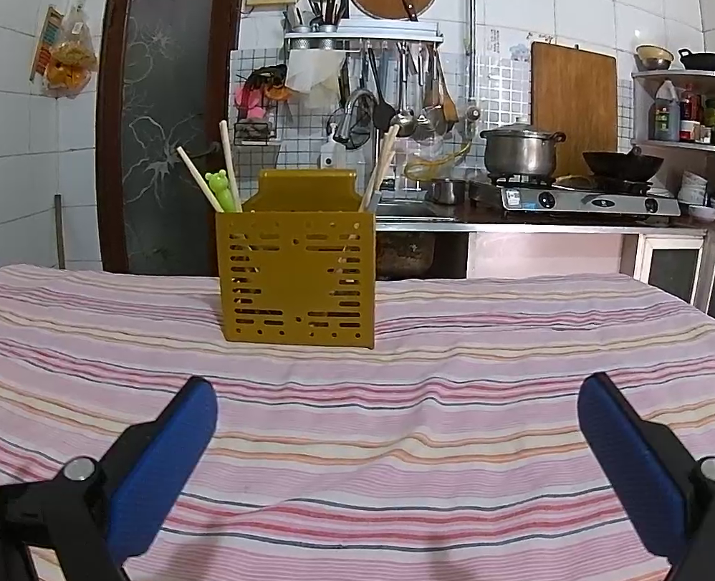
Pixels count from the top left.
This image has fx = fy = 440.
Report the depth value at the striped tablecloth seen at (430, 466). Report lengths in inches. 10.1 inches
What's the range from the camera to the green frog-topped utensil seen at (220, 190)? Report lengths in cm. 39.6 centimeters
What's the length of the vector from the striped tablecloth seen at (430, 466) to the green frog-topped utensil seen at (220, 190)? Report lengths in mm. 301 millimeters
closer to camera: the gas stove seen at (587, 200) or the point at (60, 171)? The gas stove seen at (587, 200)
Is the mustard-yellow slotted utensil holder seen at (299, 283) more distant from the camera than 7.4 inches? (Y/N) Y
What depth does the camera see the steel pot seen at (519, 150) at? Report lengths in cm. 127.5 centimeters
